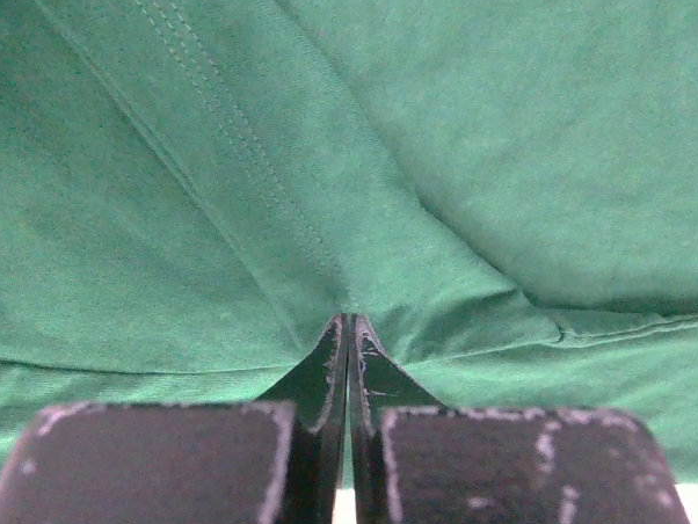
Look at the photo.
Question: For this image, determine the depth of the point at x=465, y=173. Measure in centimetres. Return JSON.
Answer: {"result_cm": 15}

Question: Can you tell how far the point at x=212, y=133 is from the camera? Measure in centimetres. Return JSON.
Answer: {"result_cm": 13}

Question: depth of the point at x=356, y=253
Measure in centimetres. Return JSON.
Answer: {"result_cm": 15}

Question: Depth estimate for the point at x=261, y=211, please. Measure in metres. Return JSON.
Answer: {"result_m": 0.14}

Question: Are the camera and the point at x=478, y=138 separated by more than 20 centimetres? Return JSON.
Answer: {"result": false}

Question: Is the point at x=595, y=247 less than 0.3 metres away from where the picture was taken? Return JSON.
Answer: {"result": true}

